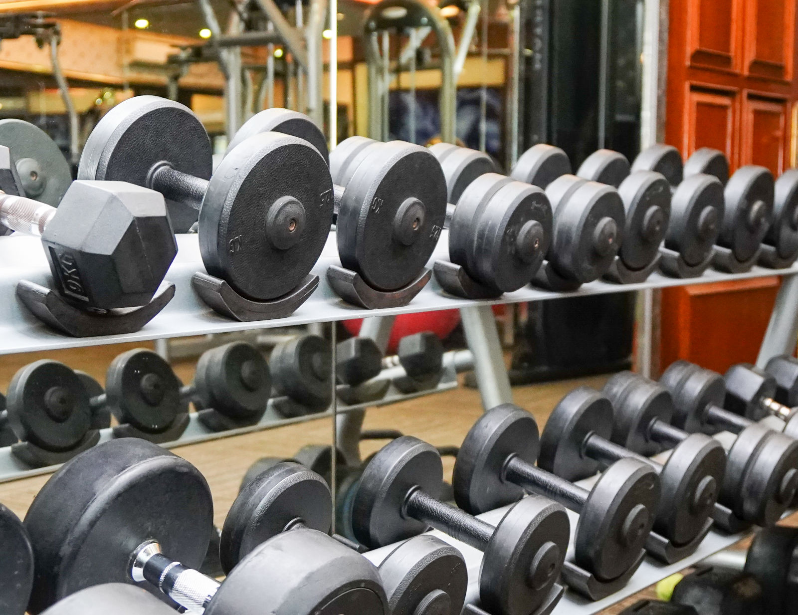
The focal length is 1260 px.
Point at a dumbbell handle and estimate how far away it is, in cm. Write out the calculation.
Location: (449, 519)
Edges: (406, 499), (490, 540)
Span in the image = √((490 - 406)² + (540 - 499)²) = 93 px
True span ≈ 11.5 cm
Distance from the camera = focal length × true span / span in the image = 1260 × 11.5 / 93 = 155.8 cm
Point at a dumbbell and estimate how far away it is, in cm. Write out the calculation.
Location: (231, 201)
Edges: (101, 119), (321, 246)
Span in the image = √((321 - 101)² + (246 - 119)²) = 254 px
True span ≈ 26.0 cm
Distance from the camera = focal length × true span / span in the image = 1260 × 26.0 / 254 = 129.0 cm
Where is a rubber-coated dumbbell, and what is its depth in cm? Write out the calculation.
Location: (596, 507)
Edges: (465, 437), (642, 545)
Span in the image = √((642 - 465)² + (545 - 437)²) = 207 px
True span ≈ 26.7 cm
Distance from the camera = focal length × true span / span in the image = 1260 × 26.7 / 207 = 162.5 cm
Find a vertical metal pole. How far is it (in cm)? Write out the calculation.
Location: (487, 355)
Edges: (475, 306), (498, 404)
Span in the image = √((498 - 475)² + (404 - 306)²) = 101 px
True span ≈ 15.3 cm
Distance from the camera = focal length × true span / span in the image = 1260 × 15.3 / 101 = 190.9 cm
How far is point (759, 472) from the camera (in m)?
1.786
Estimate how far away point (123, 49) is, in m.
2.000
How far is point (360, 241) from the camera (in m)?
1.379
